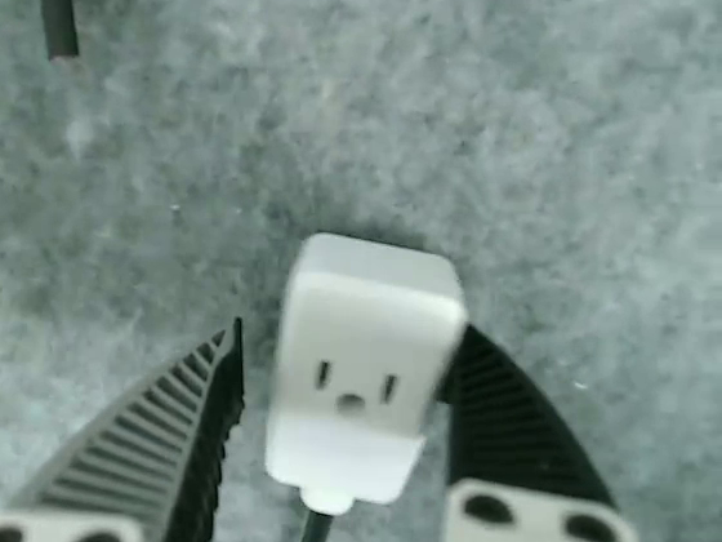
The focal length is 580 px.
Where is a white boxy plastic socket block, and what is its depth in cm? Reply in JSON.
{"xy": [374, 319], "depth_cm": 9.9}
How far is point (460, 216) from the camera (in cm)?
11.6
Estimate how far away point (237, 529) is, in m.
0.147
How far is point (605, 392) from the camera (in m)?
0.129
